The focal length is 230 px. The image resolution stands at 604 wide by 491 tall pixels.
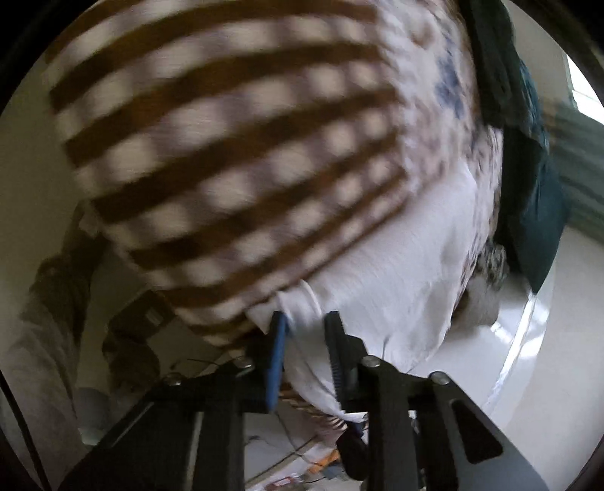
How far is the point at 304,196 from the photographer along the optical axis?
10.2 cm

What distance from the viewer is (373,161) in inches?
4.79

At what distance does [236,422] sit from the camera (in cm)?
5.1

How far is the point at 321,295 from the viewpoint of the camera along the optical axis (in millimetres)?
126

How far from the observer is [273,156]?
8.4cm

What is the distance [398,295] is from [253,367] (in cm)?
12.8

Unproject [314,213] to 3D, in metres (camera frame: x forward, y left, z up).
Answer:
(0.110, -0.006, 0.021)

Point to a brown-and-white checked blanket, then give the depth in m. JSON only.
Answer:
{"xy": [226, 150], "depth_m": 0.072}

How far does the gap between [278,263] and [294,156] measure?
0.050 m

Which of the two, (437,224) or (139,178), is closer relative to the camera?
(139,178)

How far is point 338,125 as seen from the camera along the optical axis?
0.312 ft

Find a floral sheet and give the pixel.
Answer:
[434, 75]

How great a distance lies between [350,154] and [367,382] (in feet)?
0.336

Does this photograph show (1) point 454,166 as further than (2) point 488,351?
No

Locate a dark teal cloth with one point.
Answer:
(529, 207)

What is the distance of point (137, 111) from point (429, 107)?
0.198 m

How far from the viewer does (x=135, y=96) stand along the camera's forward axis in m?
0.045

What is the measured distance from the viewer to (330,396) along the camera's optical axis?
13.6 cm

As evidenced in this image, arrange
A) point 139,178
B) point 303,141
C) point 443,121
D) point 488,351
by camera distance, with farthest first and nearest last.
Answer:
point 488,351 → point 443,121 → point 303,141 → point 139,178

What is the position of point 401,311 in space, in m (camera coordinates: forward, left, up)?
(0.179, -0.082, -0.045)

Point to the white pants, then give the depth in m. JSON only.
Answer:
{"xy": [396, 283], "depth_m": 0.160}
